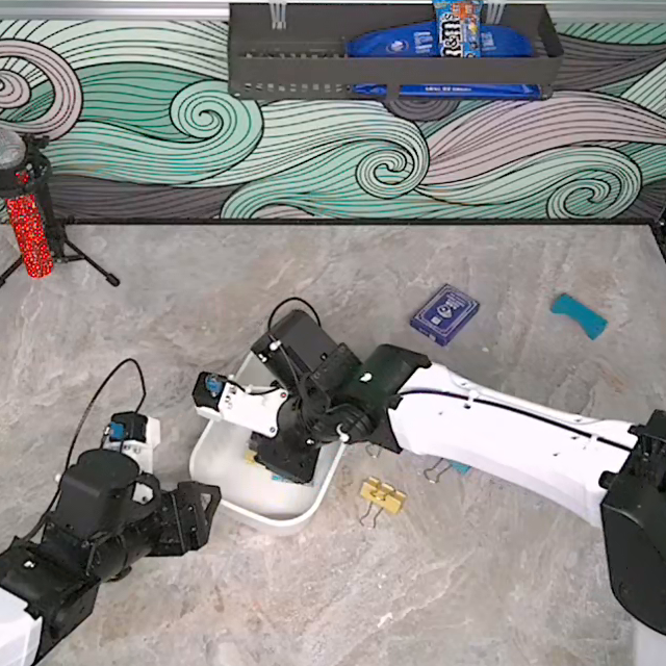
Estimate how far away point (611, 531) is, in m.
0.48
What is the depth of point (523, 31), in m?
0.97
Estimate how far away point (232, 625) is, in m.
0.84
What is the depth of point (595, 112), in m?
1.12
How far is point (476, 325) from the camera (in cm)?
110.6
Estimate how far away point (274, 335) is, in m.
0.68
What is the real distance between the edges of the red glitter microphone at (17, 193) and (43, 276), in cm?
13.0
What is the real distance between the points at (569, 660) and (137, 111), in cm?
89.9
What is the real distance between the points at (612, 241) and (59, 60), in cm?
89.0
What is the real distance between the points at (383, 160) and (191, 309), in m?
0.39
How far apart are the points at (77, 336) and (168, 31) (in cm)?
44.5
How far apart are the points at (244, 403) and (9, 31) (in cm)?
62.3
